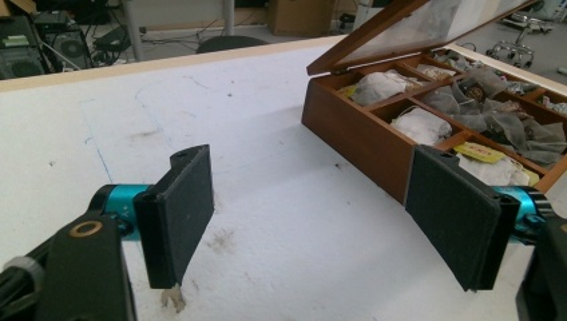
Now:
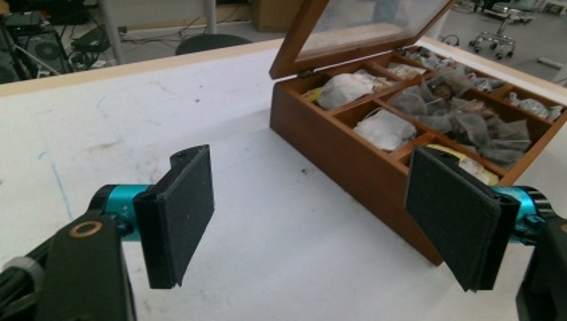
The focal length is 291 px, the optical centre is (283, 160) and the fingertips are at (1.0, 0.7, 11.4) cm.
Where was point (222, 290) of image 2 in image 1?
[266, 274]
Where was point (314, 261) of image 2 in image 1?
[352, 251]
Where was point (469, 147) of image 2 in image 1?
[507, 146]
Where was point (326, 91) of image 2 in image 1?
[360, 88]
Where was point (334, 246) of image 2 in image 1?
[371, 238]
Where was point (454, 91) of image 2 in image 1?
[486, 93]
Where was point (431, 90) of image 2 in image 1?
[463, 91]
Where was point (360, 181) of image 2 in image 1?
[396, 176]
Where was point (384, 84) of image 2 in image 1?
[415, 84]
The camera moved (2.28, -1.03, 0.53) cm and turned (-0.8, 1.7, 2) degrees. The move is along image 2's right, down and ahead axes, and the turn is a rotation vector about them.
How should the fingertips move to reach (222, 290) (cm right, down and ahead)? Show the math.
Match in image 1: (266, 274)
Lens distortion: small
Corrected for the turn = (266, 274) rotated by (0.8, -1.7, -2) degrees = (261, 270)
Parallax in x = 261 - 222 = 39 px
Pixels from centre = 261 - 283 = -22 px
Depth = (focal length * move right - pixels from centre * move ahead) / parallax = (291 * 2.28 - (-22) * 0.53) / 39 = (663.48 - (-11.66)) / 39 = 675.14 / 39 = 17.3 cm
Right of the camera = (x - centre x) * depth / focal length = (222 - 283) * 17.3 / 291 = -3.6 cm
Down from the camera = (y - centre y) * depth / focal length = (290 - 160) * 17.3 / 291 = 7.7 cm
Offset = (right, down, depth) - fingertips = (-3.6, 7.7, 17.3) - (1.0, 0.7, 11.4) = (-4.6, 7.0, 5.9) cm
Between the fingers? no
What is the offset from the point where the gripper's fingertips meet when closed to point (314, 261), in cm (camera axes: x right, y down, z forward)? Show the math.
Match in image 1: (352, 251)
Lens distortion: small
Corrected for the turn = (352, 251) rotated by (0.8, -1.7, -2) degrees = (346, 244)
Parallax in x = 346 - 314 = 32 px
Pixels from centre = 346 - 283 = 63 px
Depth = (focal length * move right - pixels from centre * move ahead) / parallax = (291 * 2.28 - 63 * 0.53) / 32 = (663.48 - 33.39) / 32 = 630.09 / 32 = 19.7 cm
Right of the camera = (x - centre x) * depth / focal length = (314 - 283) * 19.7 / 291 = 2.1 cm
Down from the camera = (y - centre y) * depth / focal length = (261 - 160) * 19.7 / 291 = 6.8 cm
Offset = (right, down, depth) - fingertips = (2.1, 6.8, 19.7) - (1.0, 0.7, 11.4) = (1.1, 6.1, 8.3) cm
Between the fingers? no
